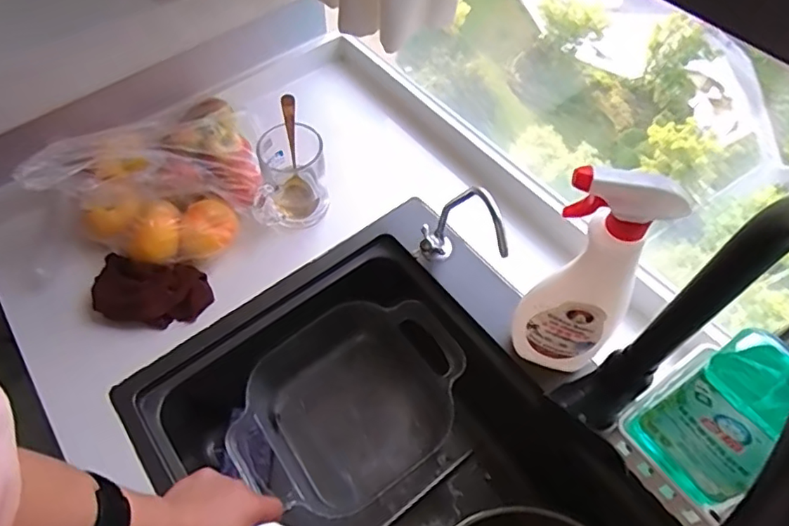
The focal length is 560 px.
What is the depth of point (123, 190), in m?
0.613
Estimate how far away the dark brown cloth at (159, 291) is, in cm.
68.1
